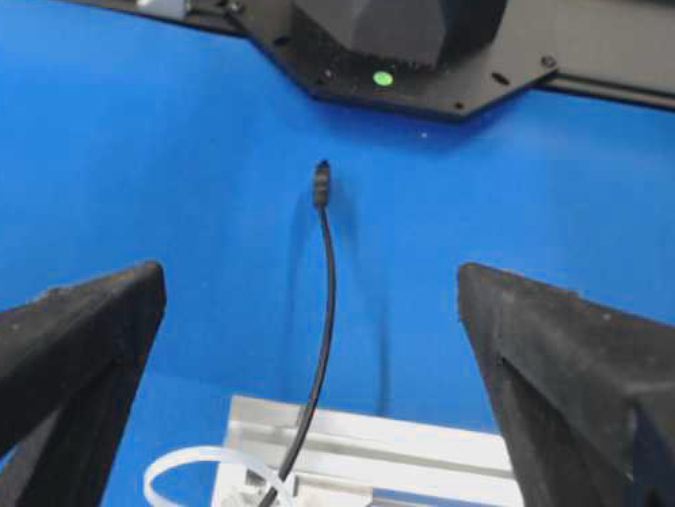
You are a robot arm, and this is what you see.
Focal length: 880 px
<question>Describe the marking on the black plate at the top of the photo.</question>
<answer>It has a small, round green dot with a paler mark on it.</answer>
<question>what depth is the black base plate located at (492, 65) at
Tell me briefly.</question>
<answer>Somewhere near 522 mm.</answer>
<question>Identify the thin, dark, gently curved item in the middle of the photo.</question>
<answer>It is a black cable with a thicker connector-like tip.</answer>
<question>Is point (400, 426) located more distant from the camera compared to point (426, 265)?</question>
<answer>no</answer>
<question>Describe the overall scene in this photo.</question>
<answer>A black cable stands up from a pale metal fixture in front of a bright blue surface, with a loop of white tubing or cable beside its base. A black angular part on a flat plate sits at the top, attached to a rail. Two dark gripper fingers reach in from the left and right sides.</answer>
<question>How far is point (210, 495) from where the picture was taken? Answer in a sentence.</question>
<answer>It's roughly 345 mm from the lens.</answer>
